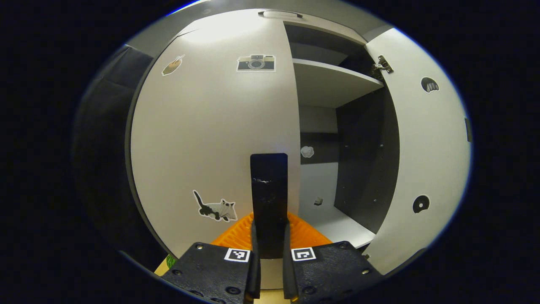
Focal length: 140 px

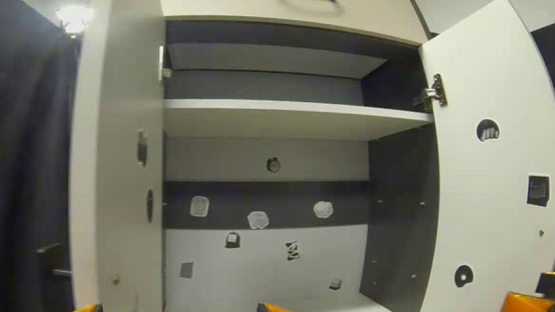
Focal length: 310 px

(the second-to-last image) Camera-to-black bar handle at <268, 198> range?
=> 10.7 cm.
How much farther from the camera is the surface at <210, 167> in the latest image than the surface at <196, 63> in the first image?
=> 55.0 cm.
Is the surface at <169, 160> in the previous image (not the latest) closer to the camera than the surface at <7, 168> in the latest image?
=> Yes.
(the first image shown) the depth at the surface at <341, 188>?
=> 43.3 cm.
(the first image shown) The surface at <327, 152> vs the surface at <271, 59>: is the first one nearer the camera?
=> No.
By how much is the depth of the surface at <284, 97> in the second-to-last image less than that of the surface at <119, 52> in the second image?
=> 2.3 cm.
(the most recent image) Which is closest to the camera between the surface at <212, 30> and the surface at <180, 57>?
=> The surface at <212, 30>.
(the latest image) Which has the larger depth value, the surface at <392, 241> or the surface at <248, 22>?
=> The surface at <392, 241>.
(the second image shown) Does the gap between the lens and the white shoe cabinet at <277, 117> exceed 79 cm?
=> No.
